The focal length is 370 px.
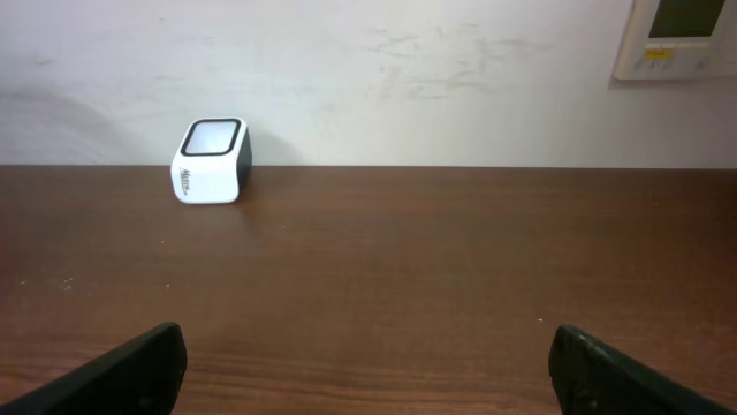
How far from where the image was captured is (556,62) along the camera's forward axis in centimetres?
54.1

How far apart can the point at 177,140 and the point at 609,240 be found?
2.148ft

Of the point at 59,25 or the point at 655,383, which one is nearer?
the point at 655,383

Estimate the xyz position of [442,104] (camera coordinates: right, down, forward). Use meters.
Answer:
(0.120, -0.158, 0.580)

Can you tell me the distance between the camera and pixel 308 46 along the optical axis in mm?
550

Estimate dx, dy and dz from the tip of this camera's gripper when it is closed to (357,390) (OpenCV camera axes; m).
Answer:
(-0.005, 0.099, 0.176)

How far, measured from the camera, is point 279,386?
275 mm

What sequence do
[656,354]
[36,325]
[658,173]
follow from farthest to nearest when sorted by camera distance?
[658,173], [36,325], [656,354]

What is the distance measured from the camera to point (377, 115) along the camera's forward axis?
59.5cm

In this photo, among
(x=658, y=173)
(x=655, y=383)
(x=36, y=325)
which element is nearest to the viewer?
(x=655, y=383)

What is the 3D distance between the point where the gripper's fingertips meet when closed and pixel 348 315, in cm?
25.0

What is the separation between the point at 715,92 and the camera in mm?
549

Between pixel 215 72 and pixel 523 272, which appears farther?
pixel 215 72

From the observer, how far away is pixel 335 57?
1.820 feet

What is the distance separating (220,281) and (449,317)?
0.751 feet

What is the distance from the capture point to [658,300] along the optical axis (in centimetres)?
34.4

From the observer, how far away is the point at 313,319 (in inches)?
13.06

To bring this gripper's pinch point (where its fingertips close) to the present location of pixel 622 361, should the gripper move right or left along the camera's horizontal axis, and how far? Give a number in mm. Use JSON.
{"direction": "right", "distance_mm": 50}

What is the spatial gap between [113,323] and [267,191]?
10.58 inches

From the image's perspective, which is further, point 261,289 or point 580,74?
point 580,74

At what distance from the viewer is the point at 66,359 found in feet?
0.983

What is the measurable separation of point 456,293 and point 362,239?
0.132 m

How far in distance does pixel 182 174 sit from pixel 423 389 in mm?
412

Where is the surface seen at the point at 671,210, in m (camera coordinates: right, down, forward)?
(0.404, 0.006, 0.487)

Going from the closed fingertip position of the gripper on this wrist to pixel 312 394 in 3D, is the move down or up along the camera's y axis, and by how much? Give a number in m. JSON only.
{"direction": "down", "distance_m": 0.102}

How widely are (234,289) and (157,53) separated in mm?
417

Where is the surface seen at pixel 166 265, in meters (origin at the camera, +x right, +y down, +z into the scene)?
(-0.217, 0.065, 0.405)
